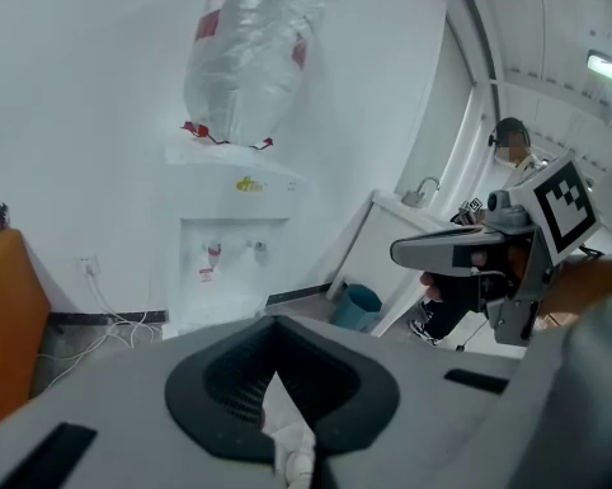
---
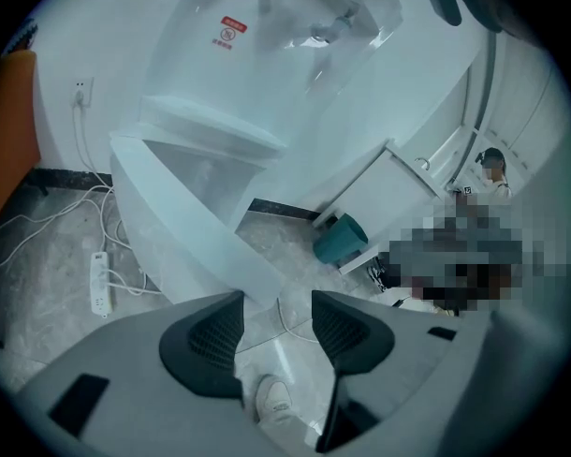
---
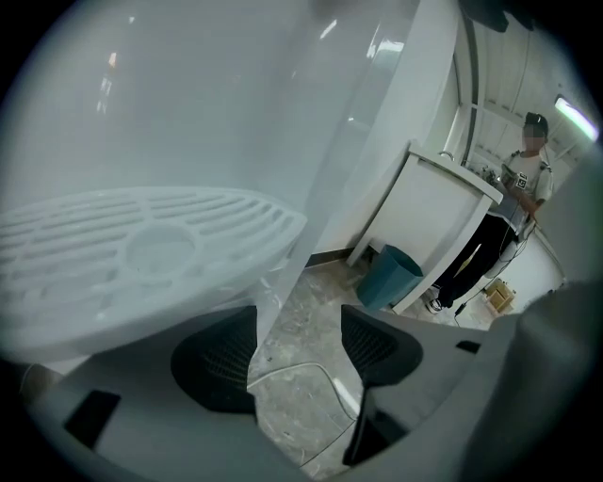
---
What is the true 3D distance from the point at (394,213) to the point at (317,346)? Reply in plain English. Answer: A straight line from the point at (394,213) to the point at (317,346) would be 0.737 meters long.
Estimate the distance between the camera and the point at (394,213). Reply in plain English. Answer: Judging by eye, the point at (394,213) is 0.689 meters from the camera.
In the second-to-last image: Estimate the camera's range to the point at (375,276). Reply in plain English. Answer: Judging by eye, the point at (375,276) is 1.169 meters from the camera.
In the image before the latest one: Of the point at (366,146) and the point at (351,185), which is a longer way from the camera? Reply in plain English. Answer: Of the pair the point at (366,146) and the point at (351,185), the one farther out is the point at (351,185).
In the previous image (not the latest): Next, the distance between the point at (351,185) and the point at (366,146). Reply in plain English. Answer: The actual distance between the point at (351,185) and the point at (366,146) is close to 0.285 meters.
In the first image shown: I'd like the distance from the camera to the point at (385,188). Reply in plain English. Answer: The distance from the camera to the point at (385,188) is 1.142 meters.
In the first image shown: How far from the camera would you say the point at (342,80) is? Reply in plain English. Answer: The scene depth at the point at (342,80) is 0.581 meters.
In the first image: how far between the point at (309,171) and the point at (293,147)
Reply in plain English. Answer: The distance separating the point at (309,171) and the point at (293,147) is roughly 0.134 meters.
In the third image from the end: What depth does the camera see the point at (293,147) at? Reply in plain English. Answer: Looking through the camera, the point at (293,147) is about 0.640 meters away.
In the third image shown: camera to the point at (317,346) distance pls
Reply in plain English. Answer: The point at (317,346) sits 0.420 meters from the camera.
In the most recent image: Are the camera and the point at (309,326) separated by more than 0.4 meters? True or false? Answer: True.
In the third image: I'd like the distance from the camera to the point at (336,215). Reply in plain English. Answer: The distance from the camera to the point at (336,215) is 0.596 meters.
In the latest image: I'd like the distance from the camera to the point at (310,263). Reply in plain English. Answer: The point at (310,263) appears at a camera distance of 0.748 meters.
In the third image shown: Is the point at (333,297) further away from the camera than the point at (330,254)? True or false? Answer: False.
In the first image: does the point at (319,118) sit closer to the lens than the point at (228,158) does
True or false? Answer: False.
